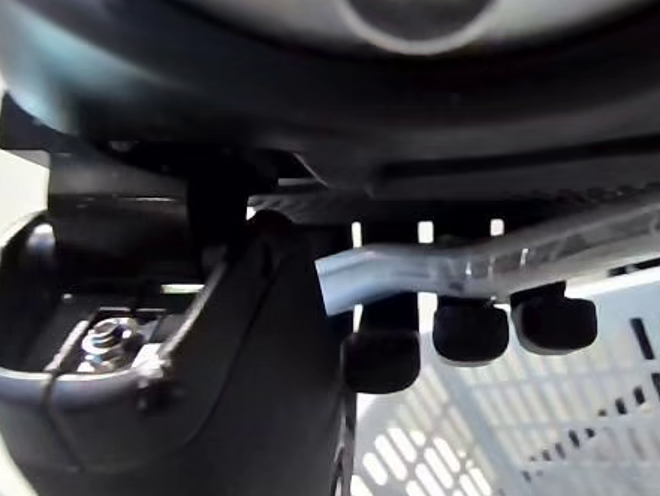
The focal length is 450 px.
> which one is more distant the spot at pixel (60, 165) or the spot at pixel (385, 381)
Reply in plain English.
The spot at pixel (385, 381) is farther.
> How far away does the spot at pixel (335, 411) sit from the point where this was shot? Reply in plain English.
Maybe 0.096 m.
> between the spot at pixel (545, 279) and the spot at pixel (470, 396) which is further from camera
Reply in plain English.
The farther one is the spot at pixel (470, 396).
> Which is closest to the camera between the spot at pixel (20, 122) and the spot at pixel (517, 358)? Reply in plain English.
The spot at pixel (20, 122) is nearer.
> Please give distance of the spot at pixel (385, 381) from the spot at pixel (335, 411). Reply in plain English.
I'd say 0.023 m.
